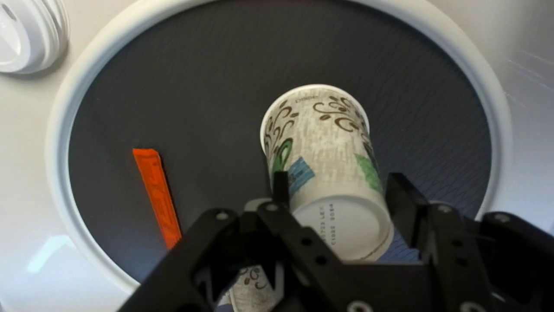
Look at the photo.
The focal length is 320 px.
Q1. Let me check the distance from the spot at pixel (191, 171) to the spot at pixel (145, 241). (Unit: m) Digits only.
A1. 0.112

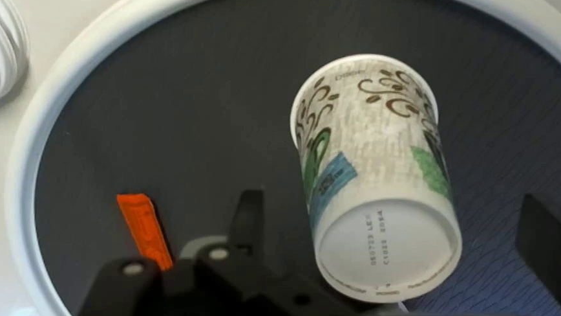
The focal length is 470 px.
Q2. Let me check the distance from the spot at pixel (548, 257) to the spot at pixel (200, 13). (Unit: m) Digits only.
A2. 0.206

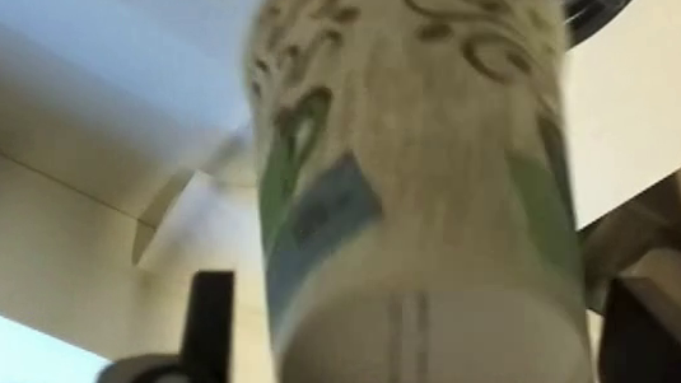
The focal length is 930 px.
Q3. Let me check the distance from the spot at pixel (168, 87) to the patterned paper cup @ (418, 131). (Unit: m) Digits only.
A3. 0.322

